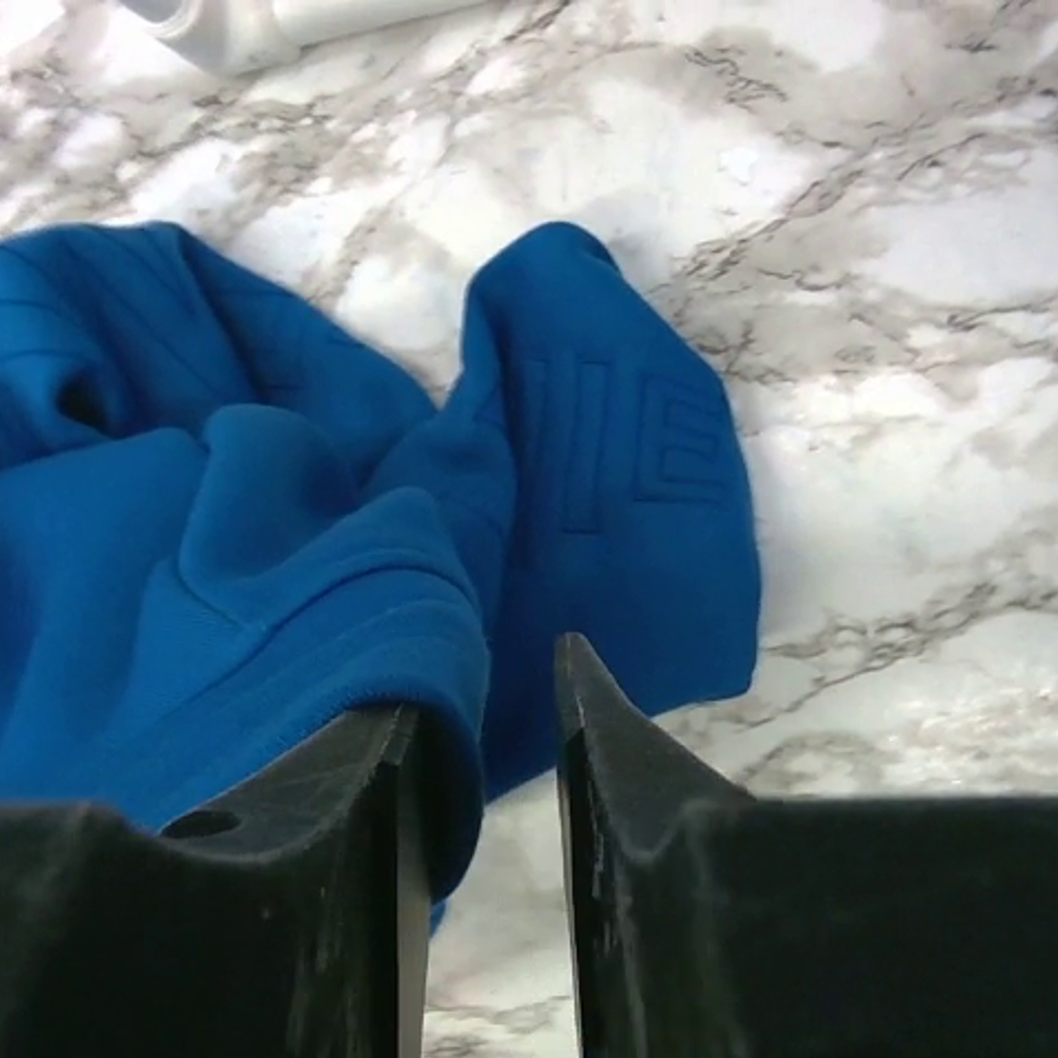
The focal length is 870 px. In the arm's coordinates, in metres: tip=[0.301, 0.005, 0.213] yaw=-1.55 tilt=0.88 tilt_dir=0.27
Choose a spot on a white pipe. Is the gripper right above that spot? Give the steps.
White pipe: at (220, 34)
Going straight down, the gripper lands at: (666, 581)
Gap right in the image ~ -0.177 m
Gap up in the image ~ 0.222 m
Image right, in the arm's axes = (cos(yaw), sin(yaw)) = (cos(-1.55), sin(-1.55)) = (0.021, -1.000)
Image up, in the arm's axes = (-sin(yaw), cos(yaw)) = (1.000, 0.021)
Move = gap right * image right + gap up * image up = -0.177 * (0.021, -1.000) + 0.222 * (1.000, 0.021) = (0.218, 0.182) m
Target = tip + move = (0.301, 0.005) + (0.218, 0.182) = (0.519, 0.187) m
Length of the move = sqrt(0.218**2 + 0.182**2) = 0.284 m
Lined up (within 0.02 m)? 0.284 >= 0.02, so no
